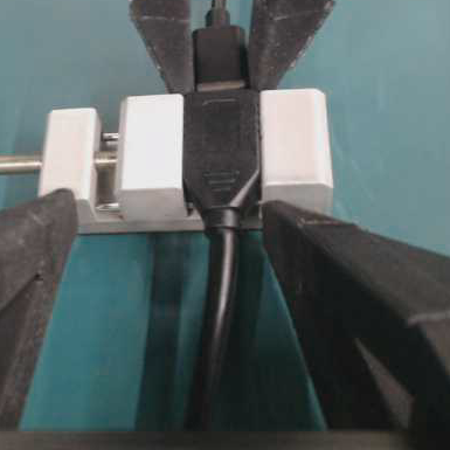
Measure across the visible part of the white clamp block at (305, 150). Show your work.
Actual size ≈ 1.5 cm
Endpoints: (262, 152), (330, 150)
Size in the image = √((330 − 262)² + (152 − 150)²) = 68 px
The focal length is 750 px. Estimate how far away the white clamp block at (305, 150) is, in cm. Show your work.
Depth = focal length × actual size ÷ size in the image = 750 × 1.5 ÷ 68 = 16.5 cm
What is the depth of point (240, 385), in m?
0.16
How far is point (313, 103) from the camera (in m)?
0.17
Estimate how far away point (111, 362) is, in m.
0.17
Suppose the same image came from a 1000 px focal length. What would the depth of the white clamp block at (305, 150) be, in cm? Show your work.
Depth = focal length × actual size ÷ size in the image = 1000 × 1.5 ÷ 68 = 22.1 cm
